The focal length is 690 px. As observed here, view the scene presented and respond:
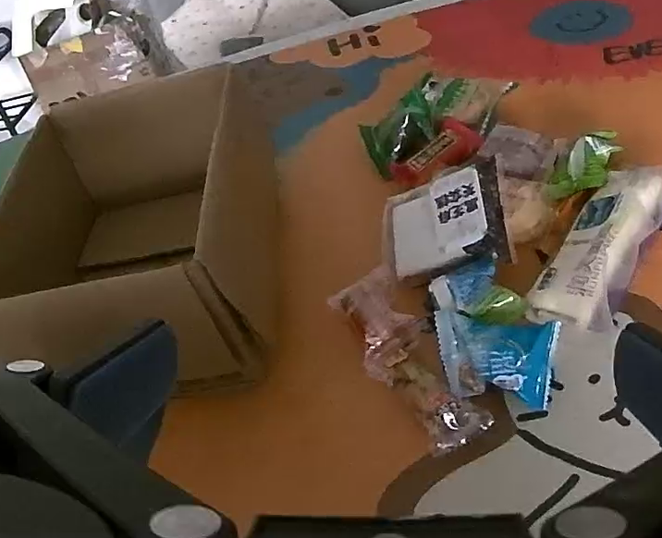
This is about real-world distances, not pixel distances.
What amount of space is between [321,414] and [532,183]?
0.185 meters

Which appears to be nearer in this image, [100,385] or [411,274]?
[100,385]

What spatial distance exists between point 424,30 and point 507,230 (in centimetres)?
32.1

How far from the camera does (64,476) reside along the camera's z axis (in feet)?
0.223

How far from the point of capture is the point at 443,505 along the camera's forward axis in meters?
0.306

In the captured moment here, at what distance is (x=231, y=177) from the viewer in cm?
38.5

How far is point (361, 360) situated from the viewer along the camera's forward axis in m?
0.381

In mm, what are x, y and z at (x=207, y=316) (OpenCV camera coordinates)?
(-60, 24, 335)

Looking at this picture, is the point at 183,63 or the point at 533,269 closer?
the point at 533,269

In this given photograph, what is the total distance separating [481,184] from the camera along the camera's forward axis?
377mm

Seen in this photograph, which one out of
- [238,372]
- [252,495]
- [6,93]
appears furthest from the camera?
[6,93]

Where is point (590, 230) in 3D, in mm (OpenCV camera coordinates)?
(141, -19, 359)

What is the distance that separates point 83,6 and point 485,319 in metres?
1.882

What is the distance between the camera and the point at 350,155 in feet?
1.710

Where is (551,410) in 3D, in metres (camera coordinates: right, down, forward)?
(0.106, 0.072, 0.323)

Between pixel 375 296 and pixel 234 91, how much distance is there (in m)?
0.170

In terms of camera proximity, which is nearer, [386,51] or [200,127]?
[200,127]

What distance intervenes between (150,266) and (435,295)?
21.5 centimetres

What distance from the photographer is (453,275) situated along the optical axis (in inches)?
14.49

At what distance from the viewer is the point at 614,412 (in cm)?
31.0

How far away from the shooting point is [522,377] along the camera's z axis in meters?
0.320

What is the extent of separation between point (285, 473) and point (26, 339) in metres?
0.154

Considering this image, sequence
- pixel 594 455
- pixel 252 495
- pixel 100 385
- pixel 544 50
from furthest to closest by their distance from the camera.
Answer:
pixel 544 50
pixel 252 495
pixel 594 455
pixel 100 385
